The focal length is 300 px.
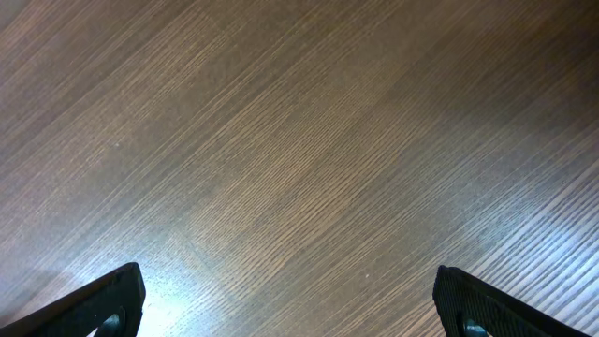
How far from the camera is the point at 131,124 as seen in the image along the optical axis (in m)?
0.309

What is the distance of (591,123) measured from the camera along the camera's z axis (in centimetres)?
27.1

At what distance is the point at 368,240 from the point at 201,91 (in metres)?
0.218

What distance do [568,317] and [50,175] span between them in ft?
1.695

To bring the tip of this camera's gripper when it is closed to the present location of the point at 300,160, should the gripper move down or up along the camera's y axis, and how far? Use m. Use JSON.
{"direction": "up", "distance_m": 0.041}

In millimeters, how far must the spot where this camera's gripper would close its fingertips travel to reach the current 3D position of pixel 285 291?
212

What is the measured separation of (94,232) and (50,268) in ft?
0.202

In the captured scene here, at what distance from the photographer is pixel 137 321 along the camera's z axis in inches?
3.57

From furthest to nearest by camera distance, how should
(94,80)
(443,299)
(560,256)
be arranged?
1. (94,80)
2. (560,256)
3. (443,299)

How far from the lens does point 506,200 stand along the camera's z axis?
275 mm

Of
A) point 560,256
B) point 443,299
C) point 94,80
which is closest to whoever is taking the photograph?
point 443,299

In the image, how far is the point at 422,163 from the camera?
28.3 cm

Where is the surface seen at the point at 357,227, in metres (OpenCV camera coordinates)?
(0.057, 0.057, 0.286)

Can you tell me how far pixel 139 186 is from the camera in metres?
0.306

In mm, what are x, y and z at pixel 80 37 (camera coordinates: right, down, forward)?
(-228, -137, 317)

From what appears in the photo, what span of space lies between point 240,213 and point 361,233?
0.387ft

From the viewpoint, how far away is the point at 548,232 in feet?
0.889

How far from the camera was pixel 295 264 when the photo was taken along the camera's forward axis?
0.289 m

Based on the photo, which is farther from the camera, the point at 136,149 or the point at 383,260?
the point at 136,149

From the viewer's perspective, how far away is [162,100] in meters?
0.307

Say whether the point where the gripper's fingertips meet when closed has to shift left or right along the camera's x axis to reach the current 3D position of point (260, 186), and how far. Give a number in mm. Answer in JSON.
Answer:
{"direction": "left", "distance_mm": 35}

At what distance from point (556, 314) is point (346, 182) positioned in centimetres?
21.9

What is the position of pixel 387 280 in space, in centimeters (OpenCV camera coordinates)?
(8.4, 10.5, 28.1)

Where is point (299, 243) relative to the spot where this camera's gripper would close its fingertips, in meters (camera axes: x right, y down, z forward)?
(0.002, 0.038, 0.195)

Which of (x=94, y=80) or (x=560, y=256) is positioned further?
(x=94, y=80)

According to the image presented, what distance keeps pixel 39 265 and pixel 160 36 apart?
26.8 cm

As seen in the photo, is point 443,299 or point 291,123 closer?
point 443,299
